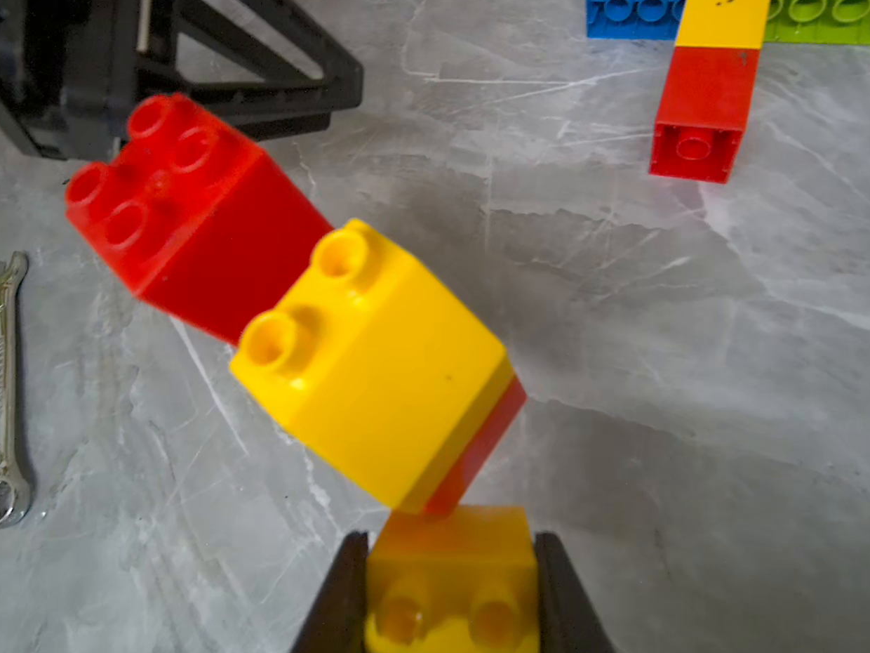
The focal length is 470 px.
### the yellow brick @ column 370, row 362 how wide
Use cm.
4

